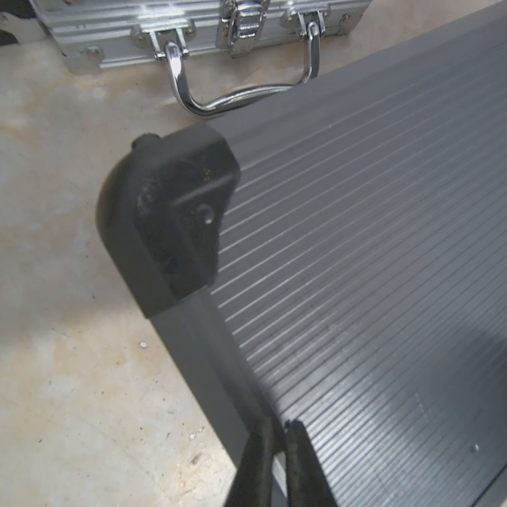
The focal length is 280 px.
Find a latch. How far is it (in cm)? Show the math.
Pixel: (242, 16)
Edge pixels: (219, 23), (262, 30)
Size in the image = sqrt((262 - 219)^2 + (30 - 23)^2) = 44 px
Physical size: about 2.6 cm
Distance = focal length * physical size / size in the image = 280 * 2.6 / 44 = 16.5 cm
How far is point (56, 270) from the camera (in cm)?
16.0
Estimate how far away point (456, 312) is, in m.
0.12
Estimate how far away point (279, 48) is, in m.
0.20
